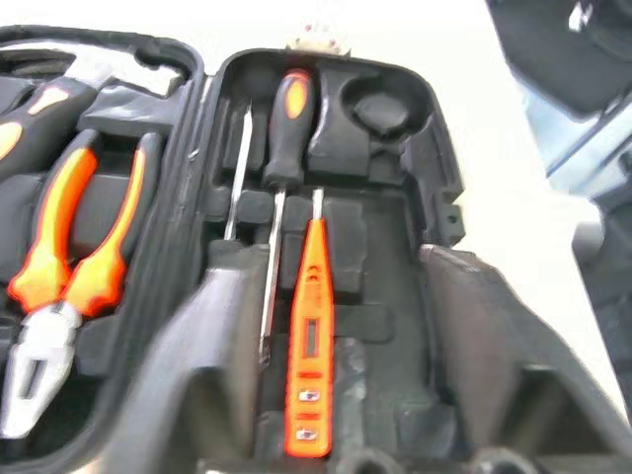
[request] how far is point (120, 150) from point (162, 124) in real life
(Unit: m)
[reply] Roughly 0.028 m in a straight line.
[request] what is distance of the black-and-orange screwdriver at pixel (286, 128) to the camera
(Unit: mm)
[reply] It's roughly 221 mm from the lens.
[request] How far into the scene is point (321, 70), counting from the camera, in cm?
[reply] Roughly 25.4 cm from the viewpoint.
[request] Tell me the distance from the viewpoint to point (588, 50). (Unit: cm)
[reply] Point (588, 50) sits about 102.4 cm away.
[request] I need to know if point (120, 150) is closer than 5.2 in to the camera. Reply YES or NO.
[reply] NO
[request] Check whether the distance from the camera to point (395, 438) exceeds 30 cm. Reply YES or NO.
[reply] NO
